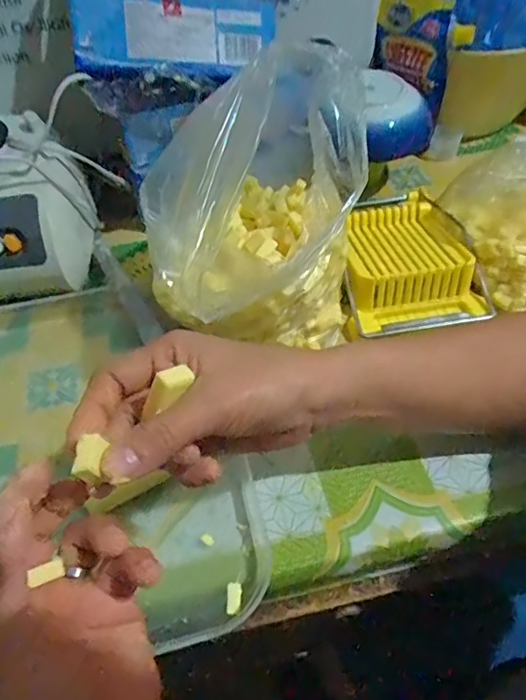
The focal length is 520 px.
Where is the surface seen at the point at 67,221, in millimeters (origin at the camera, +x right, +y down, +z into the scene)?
(-171, -113, 459)

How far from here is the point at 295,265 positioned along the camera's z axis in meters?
0.328

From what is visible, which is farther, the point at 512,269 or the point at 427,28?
the point at 427,28

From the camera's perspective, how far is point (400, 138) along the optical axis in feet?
1.780

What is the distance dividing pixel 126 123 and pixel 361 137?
9.04 inches

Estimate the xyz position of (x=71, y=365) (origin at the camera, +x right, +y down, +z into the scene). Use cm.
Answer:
(-16.5, 1.3, 44.9)

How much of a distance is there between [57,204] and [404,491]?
14.33 inches

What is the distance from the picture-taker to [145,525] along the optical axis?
35.3cm

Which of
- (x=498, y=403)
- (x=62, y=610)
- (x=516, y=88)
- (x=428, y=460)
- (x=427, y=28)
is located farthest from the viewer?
(x=516, y=88)

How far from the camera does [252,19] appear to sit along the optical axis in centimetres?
47.4

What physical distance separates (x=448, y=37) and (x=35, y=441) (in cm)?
54.2

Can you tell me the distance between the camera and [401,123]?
0.531m

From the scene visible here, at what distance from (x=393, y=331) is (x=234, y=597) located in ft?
0.789

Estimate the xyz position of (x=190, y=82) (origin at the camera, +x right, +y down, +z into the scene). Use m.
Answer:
(-0.061, -0.223, 0.436)

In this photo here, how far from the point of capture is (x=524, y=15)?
54.8cm

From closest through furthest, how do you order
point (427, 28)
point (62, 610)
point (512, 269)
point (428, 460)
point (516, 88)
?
1. point (62, 610)
2. point (428, 460)
3. point (512, 269)
4. point (427, 28)
5. point (516, 88)

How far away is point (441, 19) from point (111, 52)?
1.074 feet

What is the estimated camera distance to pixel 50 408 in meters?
0.420

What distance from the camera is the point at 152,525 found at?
1.156 feet

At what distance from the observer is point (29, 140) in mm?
478

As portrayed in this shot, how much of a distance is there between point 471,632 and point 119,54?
1.896 ft

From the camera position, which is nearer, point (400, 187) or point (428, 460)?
point (428, 460)

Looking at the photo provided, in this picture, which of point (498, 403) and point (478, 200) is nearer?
point (498, 403)
